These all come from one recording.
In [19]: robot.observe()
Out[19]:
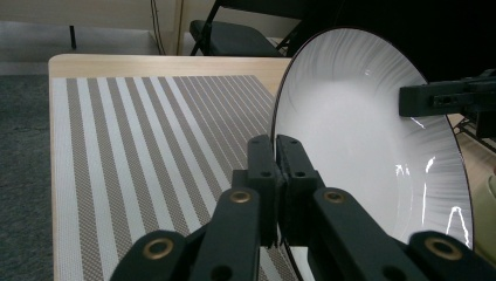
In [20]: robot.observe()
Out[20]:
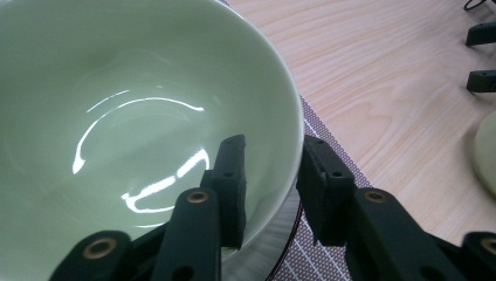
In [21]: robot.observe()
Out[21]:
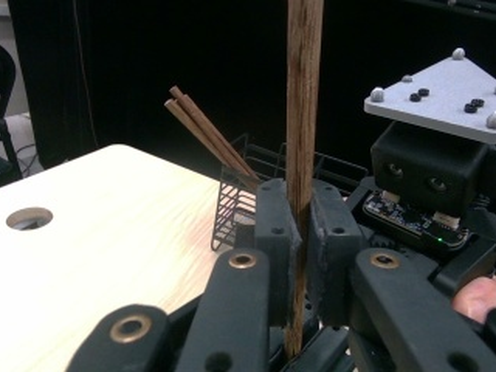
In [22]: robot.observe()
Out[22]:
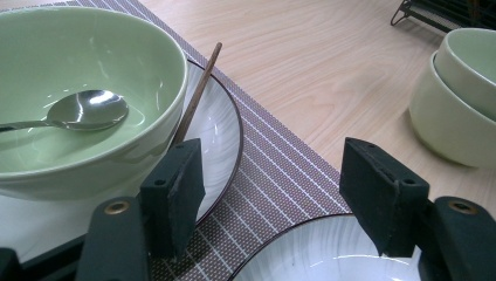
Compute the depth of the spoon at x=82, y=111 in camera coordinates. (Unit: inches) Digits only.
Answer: 6.4
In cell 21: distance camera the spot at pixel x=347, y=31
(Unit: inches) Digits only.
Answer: 39.9
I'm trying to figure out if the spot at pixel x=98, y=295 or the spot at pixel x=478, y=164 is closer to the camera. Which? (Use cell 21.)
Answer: spot at pixel x=478, y=164
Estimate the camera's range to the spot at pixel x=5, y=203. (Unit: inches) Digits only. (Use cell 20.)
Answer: 4.1
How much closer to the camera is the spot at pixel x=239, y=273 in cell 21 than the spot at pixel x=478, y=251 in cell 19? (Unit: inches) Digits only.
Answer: 9.2
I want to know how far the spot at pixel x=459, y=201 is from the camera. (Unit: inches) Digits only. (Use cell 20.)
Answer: 8.1
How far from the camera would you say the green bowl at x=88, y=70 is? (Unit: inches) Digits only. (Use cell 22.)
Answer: 6.9
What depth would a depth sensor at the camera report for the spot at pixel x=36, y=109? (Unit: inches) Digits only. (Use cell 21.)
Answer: 54.4
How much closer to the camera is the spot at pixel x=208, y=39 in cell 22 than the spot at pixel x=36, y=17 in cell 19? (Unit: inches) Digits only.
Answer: 34.1
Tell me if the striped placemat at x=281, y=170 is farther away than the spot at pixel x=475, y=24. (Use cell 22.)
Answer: no
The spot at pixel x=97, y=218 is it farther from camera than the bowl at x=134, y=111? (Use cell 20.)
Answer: no
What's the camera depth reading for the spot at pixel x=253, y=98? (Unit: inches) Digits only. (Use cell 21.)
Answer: 47.2
